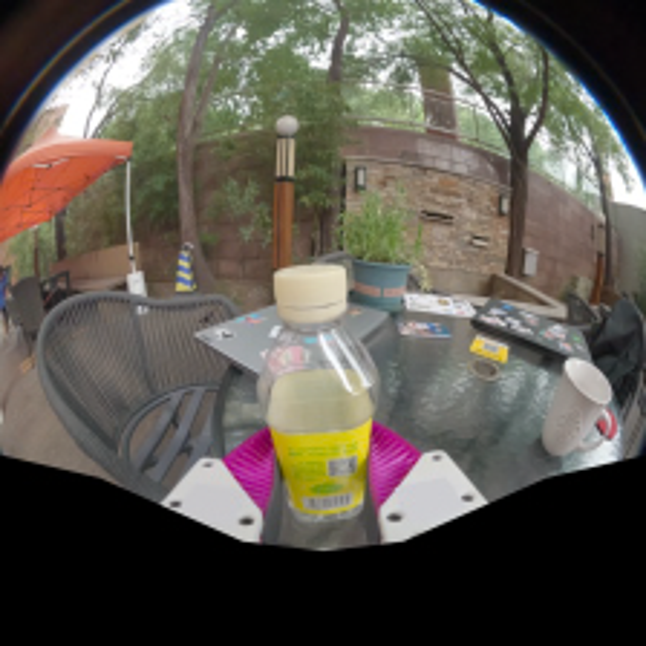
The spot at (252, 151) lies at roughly 2.5 m from the camera.
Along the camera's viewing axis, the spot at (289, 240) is 2.5 m out.
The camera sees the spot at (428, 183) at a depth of 2.9 m.
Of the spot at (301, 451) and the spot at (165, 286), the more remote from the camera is the spot at (165, 286).
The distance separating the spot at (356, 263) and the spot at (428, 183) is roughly 3.2 m.
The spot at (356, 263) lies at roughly 0.6 m from the camera.
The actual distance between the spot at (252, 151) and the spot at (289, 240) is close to 1.4 m.
